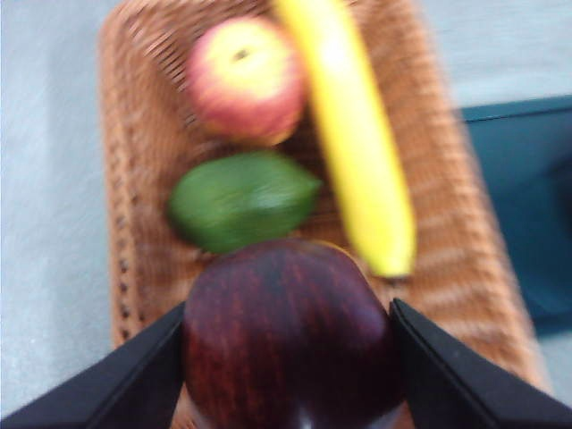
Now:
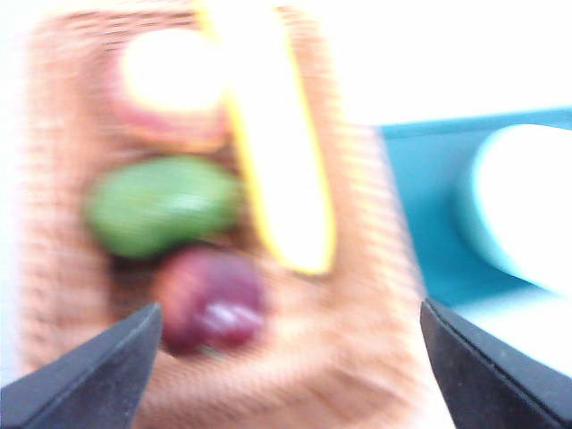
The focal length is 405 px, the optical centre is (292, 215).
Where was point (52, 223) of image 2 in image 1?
[133, 217]
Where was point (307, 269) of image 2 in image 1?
[389, 269]
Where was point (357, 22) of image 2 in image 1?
out of view
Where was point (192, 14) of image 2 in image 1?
[267, 0]
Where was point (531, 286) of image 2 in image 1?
out of view
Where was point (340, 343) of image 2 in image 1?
hidden
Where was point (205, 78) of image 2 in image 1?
[281, 66]
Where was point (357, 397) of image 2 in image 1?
hidden
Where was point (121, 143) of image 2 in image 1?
[197, 137]
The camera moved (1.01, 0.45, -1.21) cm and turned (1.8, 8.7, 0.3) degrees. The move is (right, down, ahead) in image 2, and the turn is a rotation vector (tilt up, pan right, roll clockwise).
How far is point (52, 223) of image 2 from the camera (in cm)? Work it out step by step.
Match in image 1: (133, 217)
Lens distortion: small
With the camera's turn undone = (133, 217) rotated by (-1.8, -8.7, -0.3) degrees = (57, 231)
Disparity in y = 231 - 223 = 8 px, too small to triangulate
Depth ~ 21.0 cm
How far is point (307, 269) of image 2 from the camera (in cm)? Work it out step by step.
Match in image 1: (389, 269)
Lens distortion: small
With the camera's turn undone = (389, 269) rotated by (-1.8, -8.7, -0.3) degrees = (326, 280)
Disparity in x = 326 - 307 = 19 px
Pixels from centre = 326 - 292 = 34 px
Depth = (focal length * move right - pixels from centre * move ahead) / disparity = (405 * 1.01 - 34 * (-1.21)) / 19 = (409.05 - (-41.14)) / 19 = 450.19 / 19 = 23.7 cm
